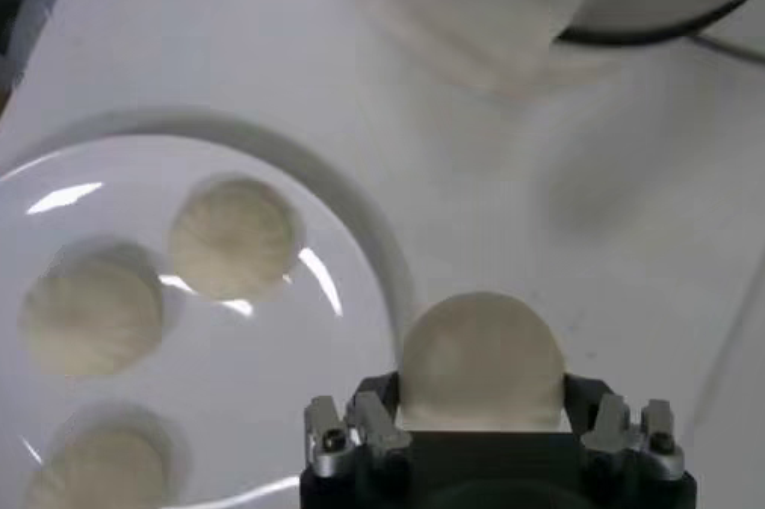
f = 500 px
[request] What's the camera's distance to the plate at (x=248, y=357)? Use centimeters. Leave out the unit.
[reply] 38.0
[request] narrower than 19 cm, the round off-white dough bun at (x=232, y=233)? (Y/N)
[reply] Y.
